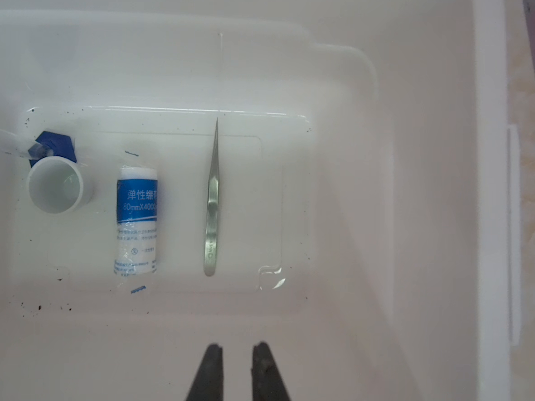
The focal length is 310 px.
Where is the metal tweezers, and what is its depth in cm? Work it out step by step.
Pixel: (211, 202)
Edge pixels: (209, 275), (217, 120)
Size in pixels = √((217 - 209)² + (275 - 120)²) = 155 px
True size ≈ 13.4 cm
Distance = focal length · true size / size in pixels = 310 · 13.4 / 155 = 26.8 cm
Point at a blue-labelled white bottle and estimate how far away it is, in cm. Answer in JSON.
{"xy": [135, 221], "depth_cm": 24.9}
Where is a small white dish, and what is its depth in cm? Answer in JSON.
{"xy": [57, 188], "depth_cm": 25.9}
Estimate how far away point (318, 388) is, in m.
0.195
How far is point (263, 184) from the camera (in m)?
0.285
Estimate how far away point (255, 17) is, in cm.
16.3
